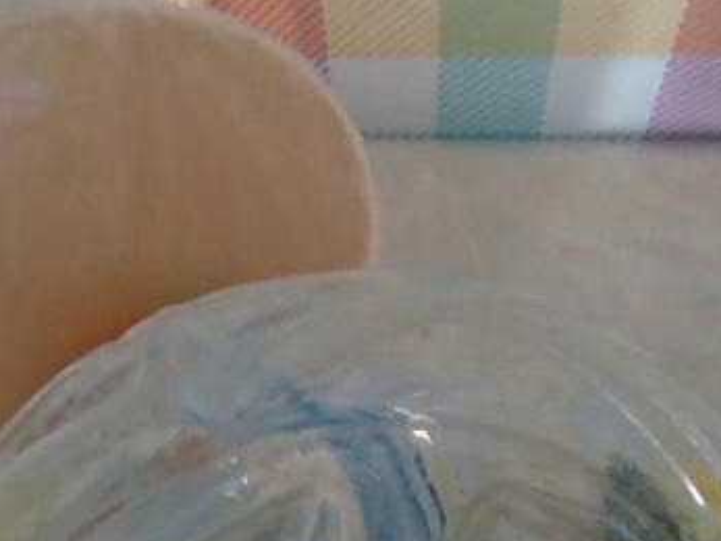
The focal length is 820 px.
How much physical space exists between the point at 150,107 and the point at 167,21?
0.185ft

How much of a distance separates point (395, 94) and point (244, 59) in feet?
1.087

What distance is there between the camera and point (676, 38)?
1.991ft

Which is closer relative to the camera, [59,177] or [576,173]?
[59,177]

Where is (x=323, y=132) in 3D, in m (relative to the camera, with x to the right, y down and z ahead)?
(-0.016, -0.059, 0.345)

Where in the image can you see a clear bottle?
[372, 527]

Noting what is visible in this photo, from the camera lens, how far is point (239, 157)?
41.5 centimetres

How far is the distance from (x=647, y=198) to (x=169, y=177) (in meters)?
0.390

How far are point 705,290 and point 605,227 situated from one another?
8.4cm

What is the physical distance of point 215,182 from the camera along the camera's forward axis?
0.443m

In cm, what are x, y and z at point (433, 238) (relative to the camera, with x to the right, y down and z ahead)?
(5.6, -2.6, 64.1)

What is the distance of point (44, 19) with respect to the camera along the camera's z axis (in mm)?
357

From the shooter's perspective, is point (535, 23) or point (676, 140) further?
point (676, 140)

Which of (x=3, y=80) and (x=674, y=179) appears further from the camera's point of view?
(x=674, y=179)

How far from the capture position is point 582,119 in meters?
0.687

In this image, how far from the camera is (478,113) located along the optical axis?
0.685m

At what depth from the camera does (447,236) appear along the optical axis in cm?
64.2

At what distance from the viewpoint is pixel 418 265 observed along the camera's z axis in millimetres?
629
